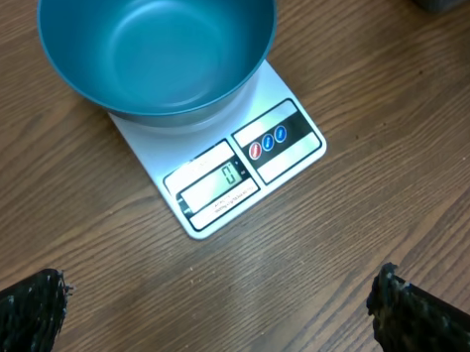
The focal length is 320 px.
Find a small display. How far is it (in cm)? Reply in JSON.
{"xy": [224, 177], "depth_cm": 28.3}
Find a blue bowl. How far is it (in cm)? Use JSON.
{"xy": [156, 54], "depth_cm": 28.6}
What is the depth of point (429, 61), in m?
0.342
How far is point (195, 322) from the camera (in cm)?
27.0
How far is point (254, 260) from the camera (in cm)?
28.4
